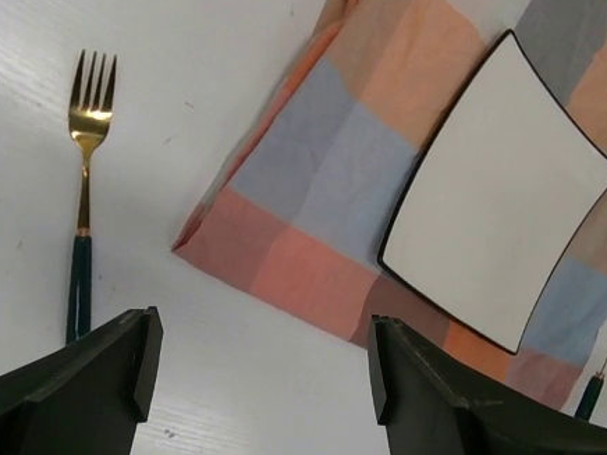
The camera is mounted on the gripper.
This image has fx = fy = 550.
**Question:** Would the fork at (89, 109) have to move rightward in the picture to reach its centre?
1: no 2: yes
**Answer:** 2

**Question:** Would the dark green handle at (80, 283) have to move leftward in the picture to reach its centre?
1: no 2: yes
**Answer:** 1

